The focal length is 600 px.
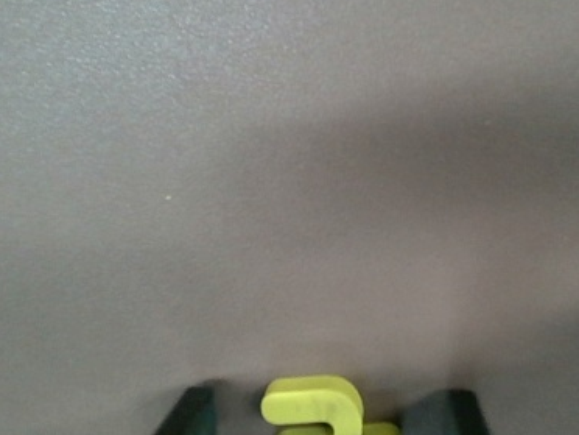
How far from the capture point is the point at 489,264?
0.140 metres

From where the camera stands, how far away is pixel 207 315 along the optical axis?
156 mm

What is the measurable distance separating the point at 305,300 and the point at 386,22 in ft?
0.225

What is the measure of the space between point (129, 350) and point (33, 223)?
1.56 inches

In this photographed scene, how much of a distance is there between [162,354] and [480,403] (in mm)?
82

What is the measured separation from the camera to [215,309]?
6.12 inches

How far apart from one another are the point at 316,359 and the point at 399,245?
0.036 meters

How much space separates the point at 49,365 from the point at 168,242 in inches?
1.90

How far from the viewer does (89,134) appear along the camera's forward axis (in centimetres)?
15.1

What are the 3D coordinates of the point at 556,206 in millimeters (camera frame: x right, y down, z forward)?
(62, -2, 134)

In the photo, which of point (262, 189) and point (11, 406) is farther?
point (11, 406)

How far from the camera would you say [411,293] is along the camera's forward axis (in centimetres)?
14.5

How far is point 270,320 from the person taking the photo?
0.503 ft

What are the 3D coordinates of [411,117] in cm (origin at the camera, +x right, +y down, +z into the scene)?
(2.8, -2.3, 13.6)

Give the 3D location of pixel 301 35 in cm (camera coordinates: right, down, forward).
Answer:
(0.3, -4.1, 13.6)

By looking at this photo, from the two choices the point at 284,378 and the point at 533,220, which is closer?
the point at 533,220

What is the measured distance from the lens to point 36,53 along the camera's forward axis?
0.149m

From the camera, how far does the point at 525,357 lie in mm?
143

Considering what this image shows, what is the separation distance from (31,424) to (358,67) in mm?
128

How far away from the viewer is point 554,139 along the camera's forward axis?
5.13 inches
